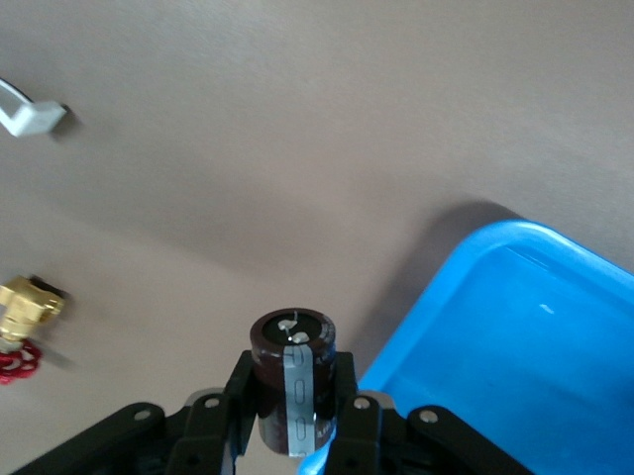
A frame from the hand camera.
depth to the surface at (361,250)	9.9 inches
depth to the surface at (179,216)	10.3 inches
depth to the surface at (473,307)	9.8 inches
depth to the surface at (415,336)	9.1 inches
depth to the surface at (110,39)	9.2 inches
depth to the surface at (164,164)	10.0 inches
